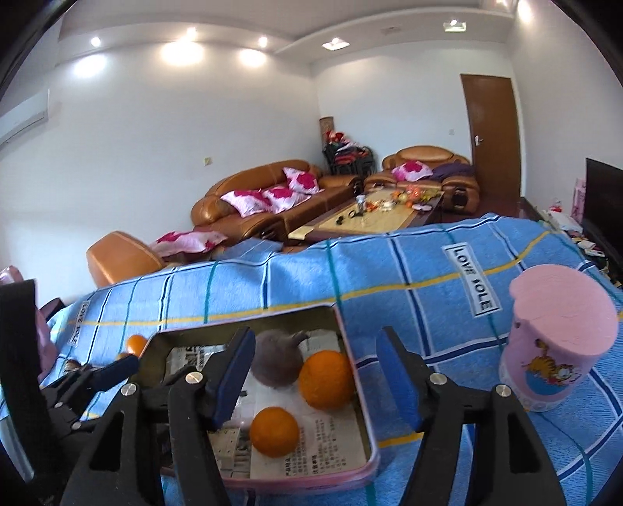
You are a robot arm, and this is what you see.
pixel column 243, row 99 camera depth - 97 in
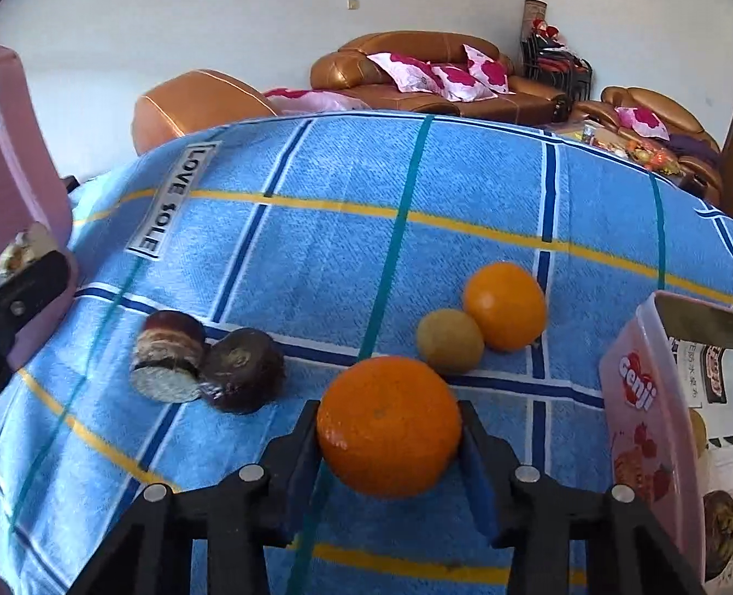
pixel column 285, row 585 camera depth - 3 in
